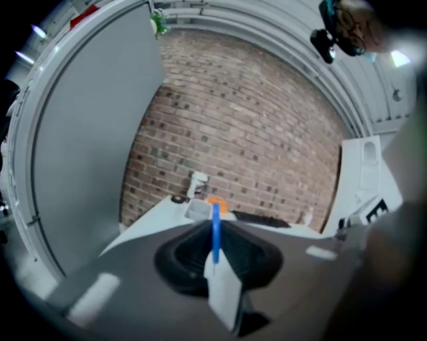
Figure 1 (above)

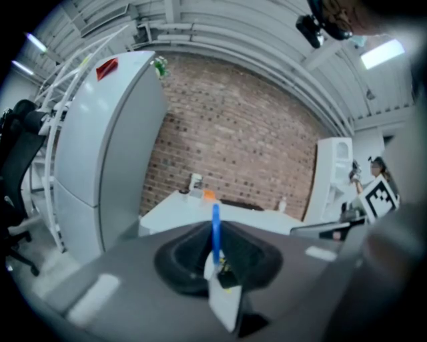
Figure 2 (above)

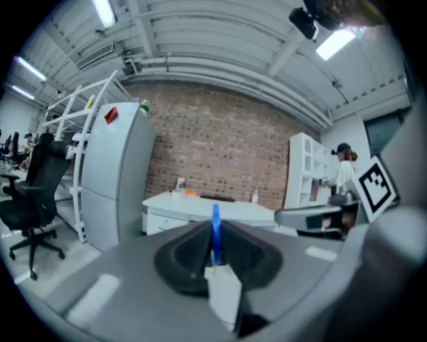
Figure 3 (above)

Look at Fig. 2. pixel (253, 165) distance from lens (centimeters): 100.9
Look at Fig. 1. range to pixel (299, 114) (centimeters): 69.3
